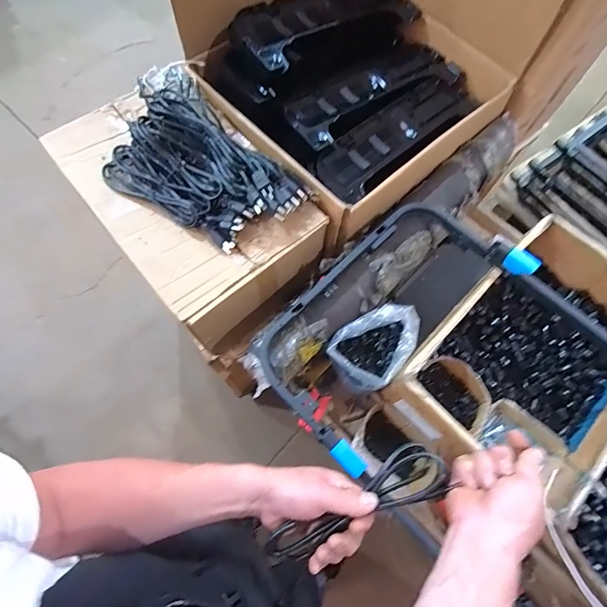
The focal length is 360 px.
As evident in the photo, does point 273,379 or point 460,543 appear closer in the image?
point 460,543

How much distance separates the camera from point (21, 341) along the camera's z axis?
1.687 meters

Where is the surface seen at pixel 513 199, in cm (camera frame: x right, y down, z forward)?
(105.1, -51.9, 181.8)

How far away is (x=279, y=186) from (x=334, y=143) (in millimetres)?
229

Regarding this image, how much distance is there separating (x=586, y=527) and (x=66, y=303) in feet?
6.411

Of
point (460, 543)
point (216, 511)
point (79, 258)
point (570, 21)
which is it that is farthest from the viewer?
point (79, 258)

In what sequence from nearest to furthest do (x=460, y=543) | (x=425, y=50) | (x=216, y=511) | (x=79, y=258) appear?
(x=460, y=543) → (x=216, y=511) → (x=425, y=50) → (x=79, y=258)

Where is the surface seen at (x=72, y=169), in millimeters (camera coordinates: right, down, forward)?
(-479, -277, 754)

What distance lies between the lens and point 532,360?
32.64 inches

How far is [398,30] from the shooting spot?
3.006 ft

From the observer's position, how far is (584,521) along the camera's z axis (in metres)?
0.681

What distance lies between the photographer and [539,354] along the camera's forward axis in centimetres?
83.2

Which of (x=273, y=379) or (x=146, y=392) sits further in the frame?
(x=146, y=392)

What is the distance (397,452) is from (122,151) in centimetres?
75.6

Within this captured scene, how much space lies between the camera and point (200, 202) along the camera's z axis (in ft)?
2.339

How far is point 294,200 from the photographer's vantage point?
2.194 ft

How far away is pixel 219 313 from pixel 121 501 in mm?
338

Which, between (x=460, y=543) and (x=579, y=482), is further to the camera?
(x=579, y=482)

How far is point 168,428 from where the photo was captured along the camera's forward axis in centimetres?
138.3

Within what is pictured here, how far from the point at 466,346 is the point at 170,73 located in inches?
35.88

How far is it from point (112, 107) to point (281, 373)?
0.677 m

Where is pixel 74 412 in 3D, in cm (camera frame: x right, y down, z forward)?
(-87.9, 41.9, 139.8)

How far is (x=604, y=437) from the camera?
658mm
